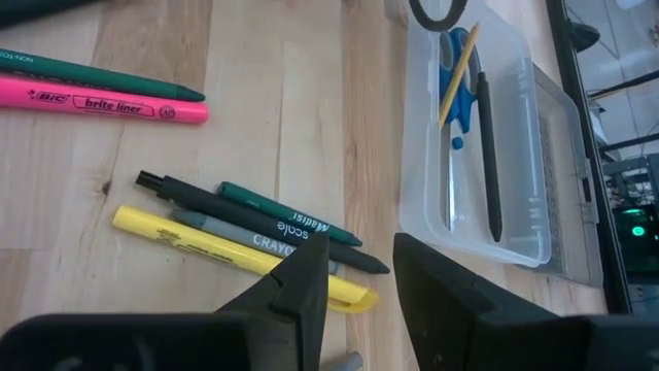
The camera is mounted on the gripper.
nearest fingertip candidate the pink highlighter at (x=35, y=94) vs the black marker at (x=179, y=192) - The black marker.
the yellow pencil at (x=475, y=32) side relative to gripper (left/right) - Right.
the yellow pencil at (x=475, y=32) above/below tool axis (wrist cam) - Up by 3.2 inches.
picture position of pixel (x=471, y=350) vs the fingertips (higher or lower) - Lower.
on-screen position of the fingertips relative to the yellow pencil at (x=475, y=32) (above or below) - Below.
